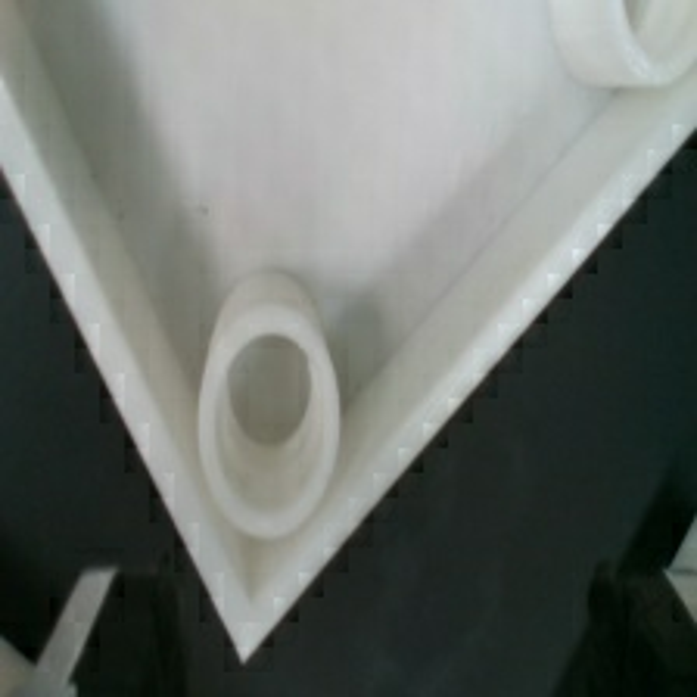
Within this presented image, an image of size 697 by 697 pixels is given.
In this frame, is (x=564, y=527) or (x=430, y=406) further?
(x=564, y=527)

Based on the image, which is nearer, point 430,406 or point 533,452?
point 430,406

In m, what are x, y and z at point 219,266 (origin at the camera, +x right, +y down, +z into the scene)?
(-0.037, -0.012, 0.136)

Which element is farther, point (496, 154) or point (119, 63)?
point (496, 154)

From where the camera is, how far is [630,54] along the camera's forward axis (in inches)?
4.85

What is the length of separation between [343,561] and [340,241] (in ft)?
0.192

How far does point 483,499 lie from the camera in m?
0.165

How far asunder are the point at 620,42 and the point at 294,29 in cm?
8.3

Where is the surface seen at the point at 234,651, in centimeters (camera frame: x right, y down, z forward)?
(-3.7, 5.5, 15.5)

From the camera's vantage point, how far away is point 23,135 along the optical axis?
0.326ft

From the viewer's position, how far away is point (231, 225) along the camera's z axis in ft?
0.443

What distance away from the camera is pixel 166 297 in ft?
0.441

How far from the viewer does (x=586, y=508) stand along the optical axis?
0.570ft

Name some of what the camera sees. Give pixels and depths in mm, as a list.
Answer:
- tray (406, 219): 144 mm

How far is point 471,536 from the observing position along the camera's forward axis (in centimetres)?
16.6

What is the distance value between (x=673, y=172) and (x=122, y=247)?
169mm

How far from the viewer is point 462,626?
0.561 feet

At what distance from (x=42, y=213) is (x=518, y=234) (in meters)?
0.119
